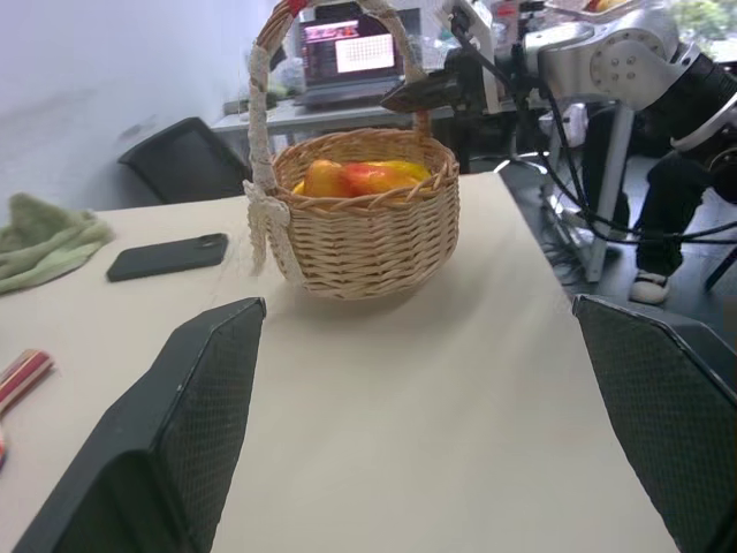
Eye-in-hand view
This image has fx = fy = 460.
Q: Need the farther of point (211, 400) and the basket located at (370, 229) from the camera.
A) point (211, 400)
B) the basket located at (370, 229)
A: B
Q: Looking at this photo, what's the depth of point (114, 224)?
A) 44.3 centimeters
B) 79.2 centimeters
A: B
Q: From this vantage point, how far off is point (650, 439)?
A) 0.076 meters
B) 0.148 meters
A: A
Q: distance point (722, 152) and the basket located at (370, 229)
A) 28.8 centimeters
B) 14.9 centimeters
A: A
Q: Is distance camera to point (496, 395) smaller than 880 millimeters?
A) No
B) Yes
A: B
